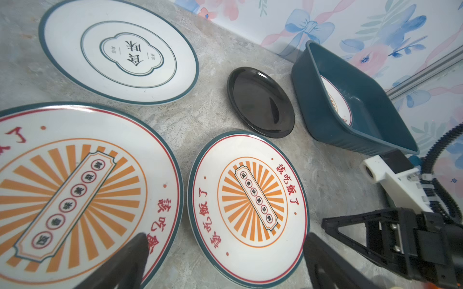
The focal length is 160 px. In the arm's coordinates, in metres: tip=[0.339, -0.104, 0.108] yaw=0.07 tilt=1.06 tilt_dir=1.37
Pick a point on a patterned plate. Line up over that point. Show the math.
Patterned plate: at (248, 209)
Where the gripper would land: (189, 243)
Error right in the picture ≈ 0.072 m
Error up in the picture ≈ 0.036 m
Picture right, in the arm's axes = (cos(yaw), sin(yaw)) = (cos(0.07), sin(0.07)) = (0.998, 0.070)
Picture up, in the arm's axes = (-sin(yaw), cos(yaw)) = (-0.070, 0.998)
Move = error right × picture right + error up × picture up = 0.072 × (0.998, 0.070) + 0.036 × (-0.070, 0.998) = (0.069, 0.041) m
Target = tip + move = (0.339, -0.104) + (0.069, 0.041) = (0.408, -0.063) m
Distance to move = √(0.069² + 0.041²) = 0.080 m
Lined up before moving (within 0.02 m)? 0.080 ≥ 0.02, so no
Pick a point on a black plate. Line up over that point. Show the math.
Black plate: at (259, 100)
Where the gripper would land: (189, 243)
Error right in the picture ≈ 0.107 m
Error up in the picture ≈ 0.227 m
Picture right, in the arm's axes = (cos(yaw), sin(yaw)) = (cos(0.07), sin(0.07)) = (0.998, 0.070)
Picture up, in the arm's axes = (-sin(yaw), cos(yaw)) = (-0.070, 0.998)
Move = error right × picture right + error up × picture up = 0.107 × (0.998, 0.070) + 0.227 × (-0.070, 0.998) = (0.091, 0.234) m
Target = tip + move = (0.339, -0.104) + (0.091, 0.234) = (0.430, 0.130) m
Distance to move = √(0.091² + 0.234²) = 0.251 m
Lined up before moving (within 0.02 m)? 0.251 ≥ 0.02, so no
